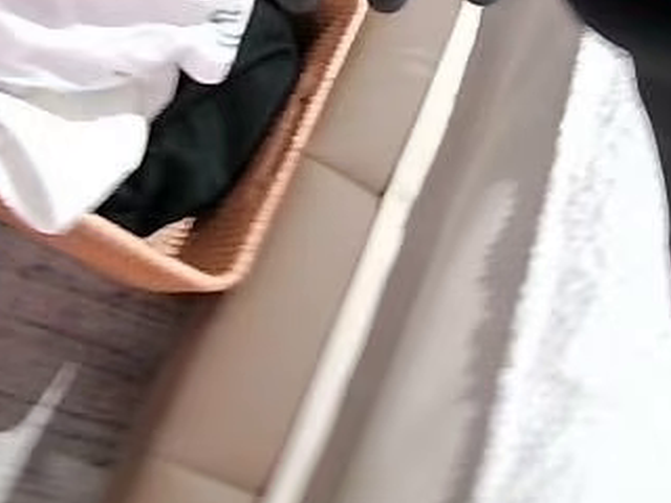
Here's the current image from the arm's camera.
- What's the z-distance of the surface at column 537, row 499 from the camera? No need to be exact.
- 36 centimeters
- Estimate how far from the lens the surface at column 208, row 372 is. No need to be exact.
- 47 centimeters
- Along the viewing direction, how far away is the surface at column 120, row 420? No need to be exact.
- 65 centimeters
- The surface at column 632, row 487 closer than 20 centimeters to the lens?
- No
- How far away does the surface at column 326, row 17 sit from the point where this was shot? No need to be exact.
- 55 centimeters
